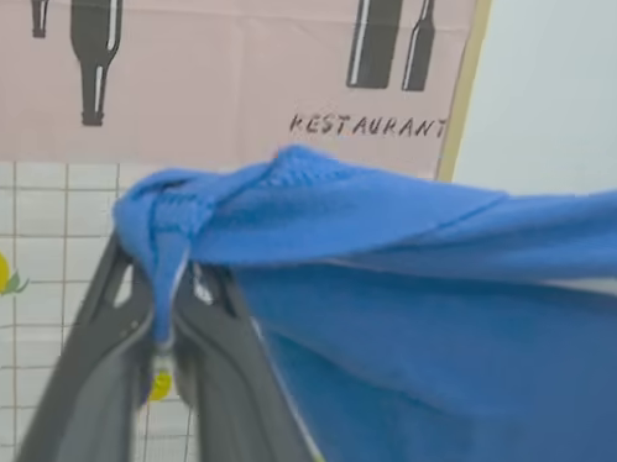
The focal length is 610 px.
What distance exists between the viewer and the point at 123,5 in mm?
506

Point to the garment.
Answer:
(584, 430)

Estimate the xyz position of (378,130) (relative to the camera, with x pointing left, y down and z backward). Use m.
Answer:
(-0.068, -0.105, -0.660)

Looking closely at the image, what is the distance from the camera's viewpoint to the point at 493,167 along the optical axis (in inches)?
38.36

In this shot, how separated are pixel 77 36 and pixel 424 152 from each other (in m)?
0.382

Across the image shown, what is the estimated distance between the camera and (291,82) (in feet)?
1.971

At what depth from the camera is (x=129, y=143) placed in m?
0.556

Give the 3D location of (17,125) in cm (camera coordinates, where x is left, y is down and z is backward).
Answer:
(25.9, -9.6, -50.5)

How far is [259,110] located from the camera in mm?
598

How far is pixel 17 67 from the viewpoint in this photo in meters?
0.486

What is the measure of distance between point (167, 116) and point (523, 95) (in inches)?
22.74

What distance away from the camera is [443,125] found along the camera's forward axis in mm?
689

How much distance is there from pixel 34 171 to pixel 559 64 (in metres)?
0.751

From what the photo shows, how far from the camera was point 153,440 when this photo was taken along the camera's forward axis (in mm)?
705

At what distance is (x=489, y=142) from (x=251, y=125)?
466 mm
